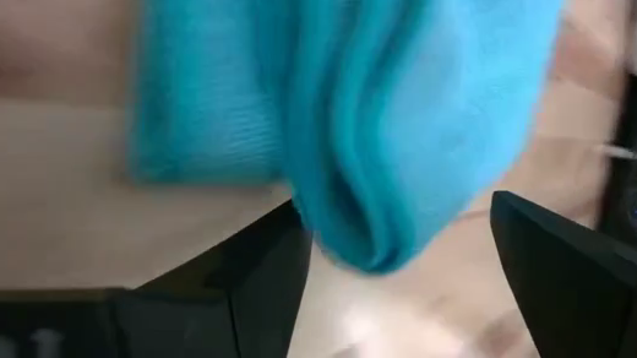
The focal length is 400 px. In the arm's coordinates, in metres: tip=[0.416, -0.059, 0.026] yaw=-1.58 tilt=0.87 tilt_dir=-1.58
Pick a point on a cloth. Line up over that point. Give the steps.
Cloth: pixel (373, 101)
Spot straight below the gripper: (326, 181)
Gap right in the image ~ -0.016 m (measured parallel to the ground, though from here the point appears right of the landing spot)
Gap up in the image ~ 0.035 m
Image right, in the arm's axes = (cos(yaw), sin(yaw)) = (cos(-1.58), sin(-1.58)) = (-0.009, -1.000)
Image up, in the arm's axes = (-sin(yaw), cos(yaw)) = (1.000, -0.009)
Move = gap right * image right + gap up * image up = -0.016 * (-0.009, -1.000) + 0.035 * (1.000, -0.009) = (0.035, 0.016) m
New position = tip + move = (0.416, -0.059) + (0.035, 0.016) = (0.451, -0.043) m
Length of the move = sqrt(0.035**2 + 0.016**2) = 0.038 m
Lined up already (within 0.02 m)? 0.038 >= 0.02, so no
